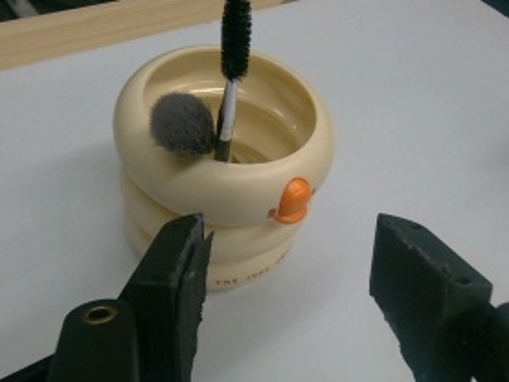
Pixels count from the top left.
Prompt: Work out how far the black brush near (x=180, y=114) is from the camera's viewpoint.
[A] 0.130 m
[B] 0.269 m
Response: [A]

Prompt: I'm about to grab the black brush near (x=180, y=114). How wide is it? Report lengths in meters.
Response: 0.020 m

